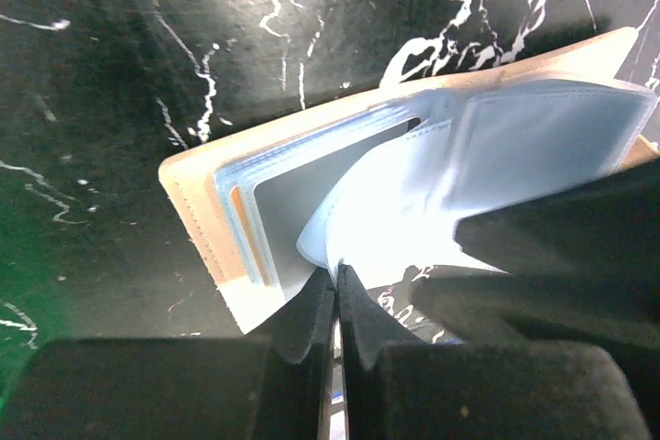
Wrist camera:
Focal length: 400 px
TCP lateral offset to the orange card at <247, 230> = 1.1 inches left
